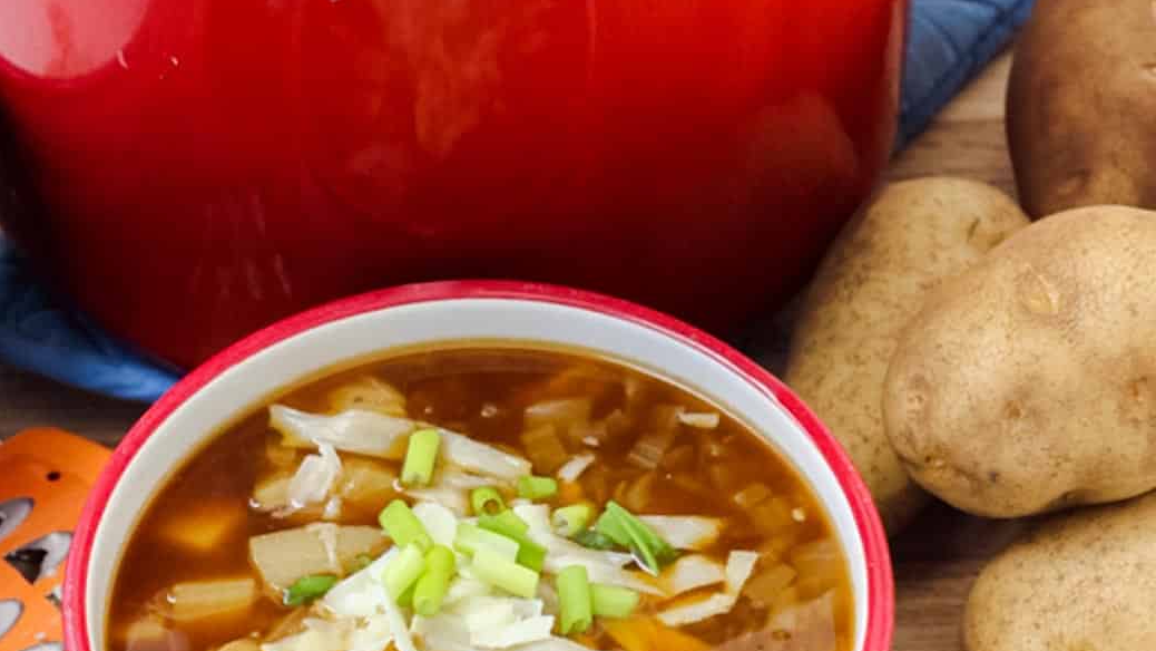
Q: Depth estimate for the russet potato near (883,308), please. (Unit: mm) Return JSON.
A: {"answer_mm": 665}
